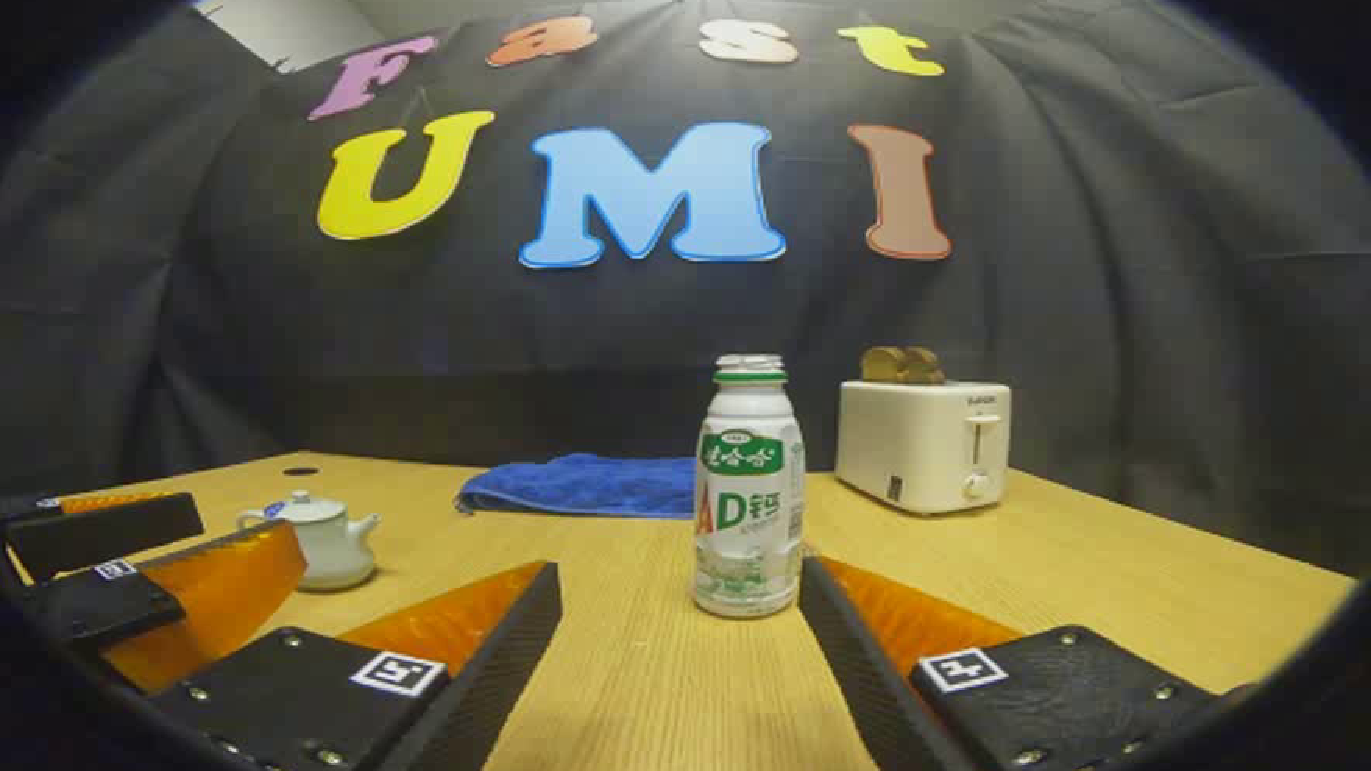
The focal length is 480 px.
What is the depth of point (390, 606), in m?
0.257
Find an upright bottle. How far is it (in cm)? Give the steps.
Location: (749, 493)
Opposite edges: (694, 484), (805, 487)
Apparent span = sqrt((805 - 694)**2 + (487 - 484)**2) = 111 px
Physical span ~ 6.5 cm
Distance from the camera = focal length * physical span / apparent span = 480 * 6.5 / 111 = 28.1 cm
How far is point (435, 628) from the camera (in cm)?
9.6
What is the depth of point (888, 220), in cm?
58.7
